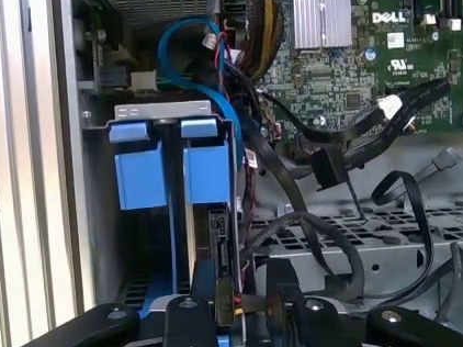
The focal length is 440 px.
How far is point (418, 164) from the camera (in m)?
0.352
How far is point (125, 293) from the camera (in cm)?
26.5
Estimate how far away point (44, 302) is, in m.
0.362
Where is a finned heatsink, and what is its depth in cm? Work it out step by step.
Position in the image: (322, 20)
Endpoints: (294, 18), (350, 17)
Size in pixels = √((350 − 294)² + (18 − 17)²) = 56 px
Actual size ≈ 4.2 cm
Depth = focal length × actual size / size in pixels = 440 × 4.2 / 56 = 33.0 cm
